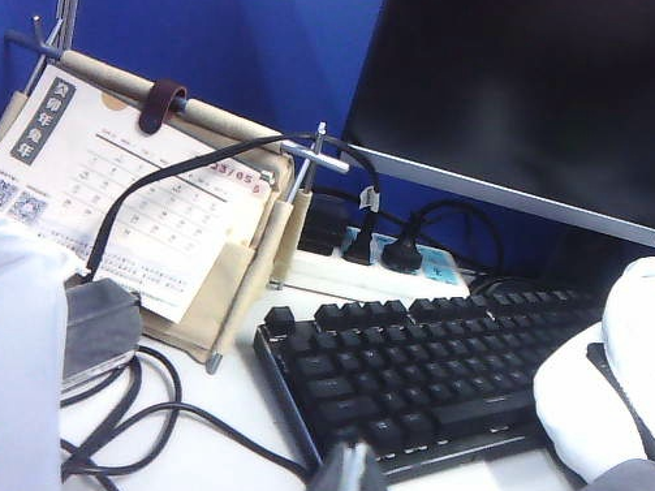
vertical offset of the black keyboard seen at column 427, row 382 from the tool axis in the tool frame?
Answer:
0.209 meters down.
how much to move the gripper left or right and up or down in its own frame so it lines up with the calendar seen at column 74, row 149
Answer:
0.217 meters left; 0.073 meters down.
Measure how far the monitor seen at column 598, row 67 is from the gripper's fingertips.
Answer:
0.416 meters.
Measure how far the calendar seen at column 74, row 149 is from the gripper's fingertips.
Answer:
0.377 meters.
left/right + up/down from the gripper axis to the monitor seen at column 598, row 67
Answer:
0.148 meters right; 0.041 meters down.
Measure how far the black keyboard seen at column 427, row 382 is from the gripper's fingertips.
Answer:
0.309 meters.
